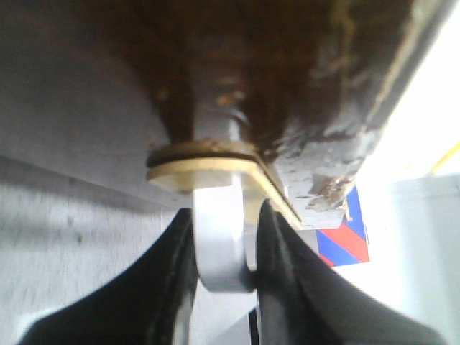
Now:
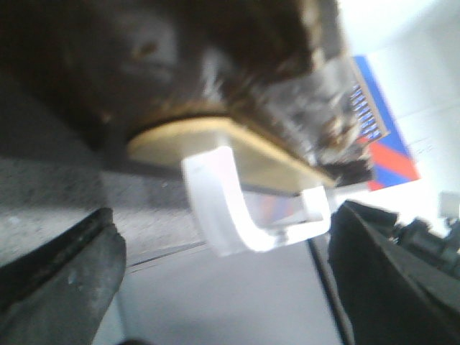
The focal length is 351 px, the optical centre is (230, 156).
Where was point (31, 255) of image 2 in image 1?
on the gripper
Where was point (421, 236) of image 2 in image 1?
out of view
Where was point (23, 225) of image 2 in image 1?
out of view
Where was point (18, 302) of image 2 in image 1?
on the gripper
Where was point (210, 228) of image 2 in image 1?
moved
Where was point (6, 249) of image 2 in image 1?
out of view
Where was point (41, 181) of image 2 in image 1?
out of view
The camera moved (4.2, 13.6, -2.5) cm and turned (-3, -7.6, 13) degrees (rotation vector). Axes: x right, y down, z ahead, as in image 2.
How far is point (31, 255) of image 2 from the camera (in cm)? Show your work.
In image 1: it moves with the camera, so can't triangulate
Estimated depth: about 7.8 cm
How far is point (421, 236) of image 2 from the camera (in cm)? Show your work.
In image 1: out of view, so can't triangulate
Estimated depth: about 41.4 cm
